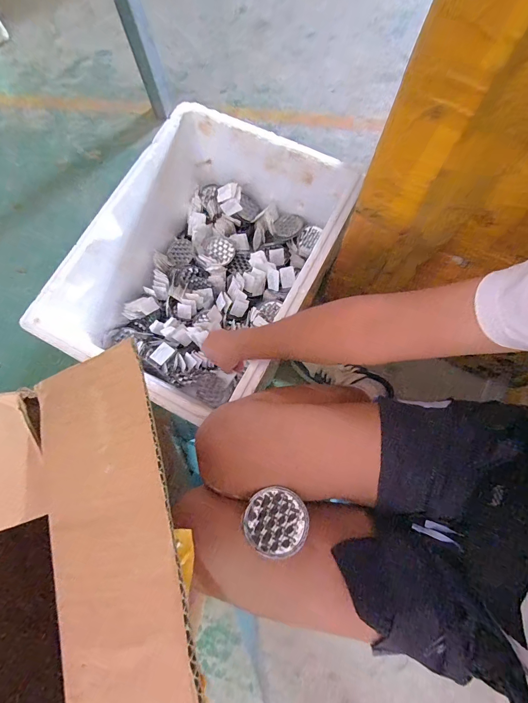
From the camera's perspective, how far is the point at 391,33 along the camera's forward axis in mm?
1134

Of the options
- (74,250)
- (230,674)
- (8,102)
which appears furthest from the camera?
(8,102)

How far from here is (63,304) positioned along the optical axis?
0.65 m

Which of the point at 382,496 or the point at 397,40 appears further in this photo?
the point at 397,40

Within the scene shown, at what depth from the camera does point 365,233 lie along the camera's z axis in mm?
553

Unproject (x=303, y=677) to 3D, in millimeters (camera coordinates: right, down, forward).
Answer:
(84, 698, 696)

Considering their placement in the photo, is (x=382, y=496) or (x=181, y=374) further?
(x=181, y=374)

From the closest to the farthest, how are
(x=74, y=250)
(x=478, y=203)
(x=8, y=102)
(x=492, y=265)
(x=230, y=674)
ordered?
(x=478, y=203)
(x=492, y=265)
(x=74, y=250)
(x=230, y=674)
(x=8, y=102)

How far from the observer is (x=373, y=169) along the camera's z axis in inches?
17.15

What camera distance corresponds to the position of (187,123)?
0.72 meters

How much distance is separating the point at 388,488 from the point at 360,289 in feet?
1.37

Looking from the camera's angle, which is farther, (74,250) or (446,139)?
(74,250)

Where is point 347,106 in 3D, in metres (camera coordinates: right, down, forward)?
(0.264, -0.778, 1.033)

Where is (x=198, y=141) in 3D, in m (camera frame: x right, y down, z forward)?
(-0.153, -0.492, 0.762)

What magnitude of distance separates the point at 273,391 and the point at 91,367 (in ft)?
0.99

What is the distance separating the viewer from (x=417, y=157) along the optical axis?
1.299ft

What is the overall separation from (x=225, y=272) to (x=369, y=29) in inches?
40.81

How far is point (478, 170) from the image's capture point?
377mm

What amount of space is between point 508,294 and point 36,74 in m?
1.56

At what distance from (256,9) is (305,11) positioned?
0.16 meters

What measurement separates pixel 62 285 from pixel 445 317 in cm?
65.5

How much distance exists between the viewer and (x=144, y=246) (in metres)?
0.79

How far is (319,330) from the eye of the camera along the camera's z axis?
425 mm
